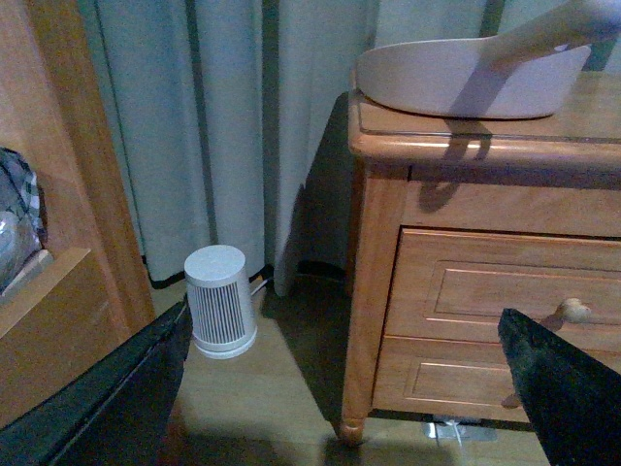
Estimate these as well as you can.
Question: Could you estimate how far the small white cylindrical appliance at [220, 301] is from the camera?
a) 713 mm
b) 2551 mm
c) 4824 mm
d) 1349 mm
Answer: a

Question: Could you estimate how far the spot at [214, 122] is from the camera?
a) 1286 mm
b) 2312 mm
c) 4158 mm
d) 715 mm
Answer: d

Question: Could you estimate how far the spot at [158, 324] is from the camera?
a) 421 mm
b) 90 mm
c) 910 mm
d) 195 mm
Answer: b

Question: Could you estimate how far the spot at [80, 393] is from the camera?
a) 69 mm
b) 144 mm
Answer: a

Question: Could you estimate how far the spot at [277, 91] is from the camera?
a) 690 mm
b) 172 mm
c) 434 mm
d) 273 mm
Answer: a

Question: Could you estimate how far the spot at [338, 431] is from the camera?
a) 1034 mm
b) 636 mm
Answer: b

